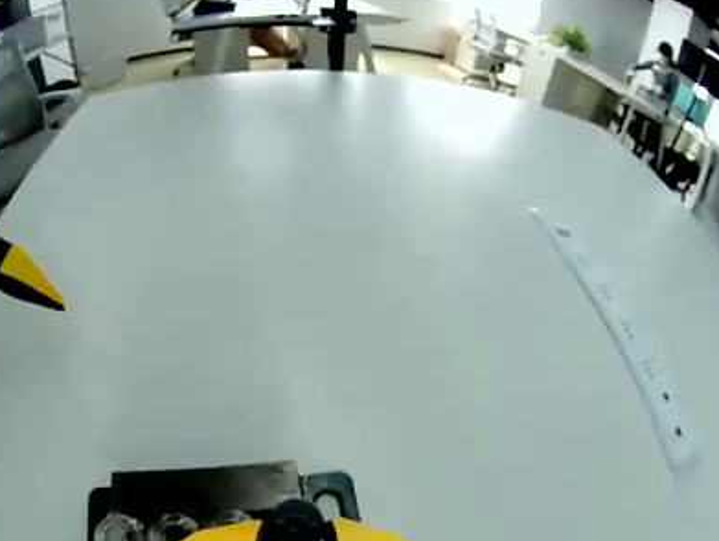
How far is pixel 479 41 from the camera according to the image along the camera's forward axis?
373.0 cm

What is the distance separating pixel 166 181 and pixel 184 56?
441.6 cm

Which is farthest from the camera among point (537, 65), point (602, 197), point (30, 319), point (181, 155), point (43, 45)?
point (537, 65)

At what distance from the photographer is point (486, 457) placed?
0.667 ft

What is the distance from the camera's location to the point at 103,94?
551mm

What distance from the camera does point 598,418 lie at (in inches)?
9.27

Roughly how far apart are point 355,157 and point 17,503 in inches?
16.95

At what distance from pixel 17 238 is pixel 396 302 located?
0.35 m

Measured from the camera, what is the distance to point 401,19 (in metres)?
1.83

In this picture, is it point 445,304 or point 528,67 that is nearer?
point 445,304

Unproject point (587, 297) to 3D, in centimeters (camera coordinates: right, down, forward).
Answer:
(21.9, 1.5, 32.8)

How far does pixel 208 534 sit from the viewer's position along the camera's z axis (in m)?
0.08

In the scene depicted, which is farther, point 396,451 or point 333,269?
point 333,269

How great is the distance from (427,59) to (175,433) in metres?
5.15

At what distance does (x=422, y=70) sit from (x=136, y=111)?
161.57 inches

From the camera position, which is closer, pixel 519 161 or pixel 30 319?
pixel 30 319

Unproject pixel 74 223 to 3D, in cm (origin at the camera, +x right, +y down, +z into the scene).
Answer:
(-25.7, -5.5, 29.0)

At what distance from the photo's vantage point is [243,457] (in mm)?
179

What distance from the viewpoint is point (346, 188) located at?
0.37m

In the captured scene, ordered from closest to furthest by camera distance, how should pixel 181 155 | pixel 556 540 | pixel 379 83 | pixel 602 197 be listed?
pixel 556 540
pixel 181 155
pixel 602 197
pixel 379 83

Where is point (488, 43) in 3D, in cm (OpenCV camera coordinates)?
(150.1, -251.5, 362.1)

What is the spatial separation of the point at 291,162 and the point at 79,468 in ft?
1.10

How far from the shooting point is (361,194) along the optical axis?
0.37 metres
